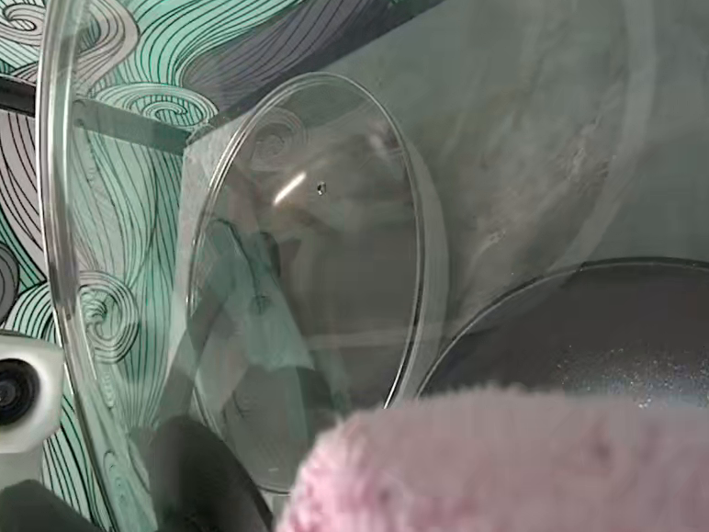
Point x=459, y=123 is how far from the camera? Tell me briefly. Somewhere near 49.2 centimeters.
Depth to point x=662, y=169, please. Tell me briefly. I'd say 37.3 centimeters.
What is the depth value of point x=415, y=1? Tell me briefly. Roughly 55.0 centimeters.
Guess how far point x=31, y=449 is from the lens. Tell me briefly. I'd say 20.3 centimeters.
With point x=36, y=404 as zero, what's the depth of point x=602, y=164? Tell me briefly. By about 20.0 centimeters.
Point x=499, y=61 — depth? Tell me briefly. Depth: 47.1 centimeters.
